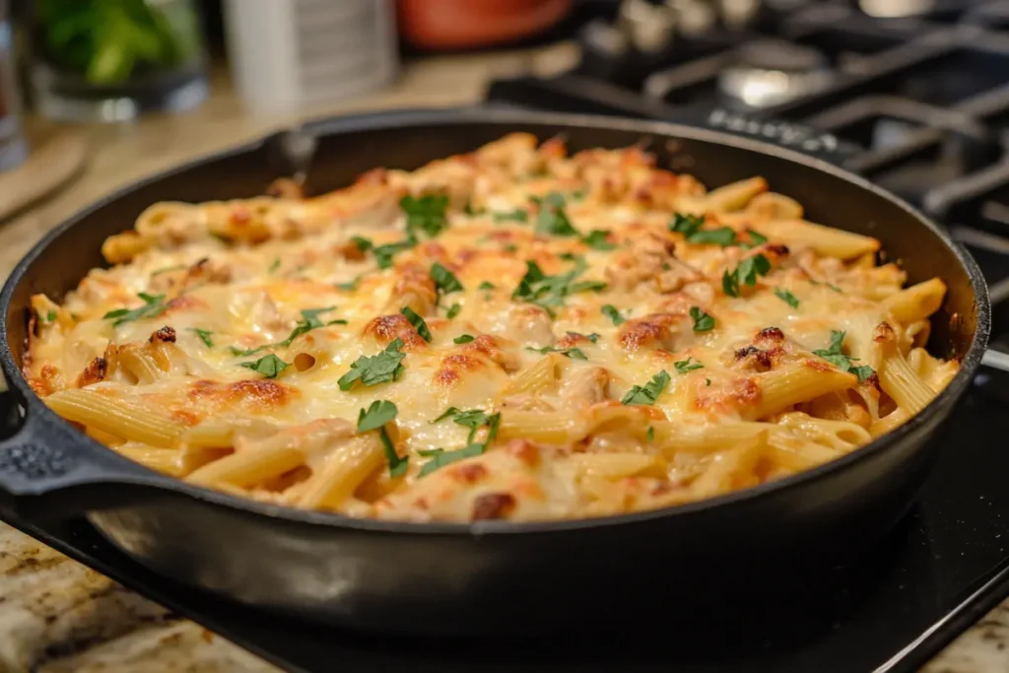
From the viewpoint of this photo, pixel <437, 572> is 549 mm away.
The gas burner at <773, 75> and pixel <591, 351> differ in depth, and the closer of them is pixel <591, 351>.
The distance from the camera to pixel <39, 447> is 556 mm.
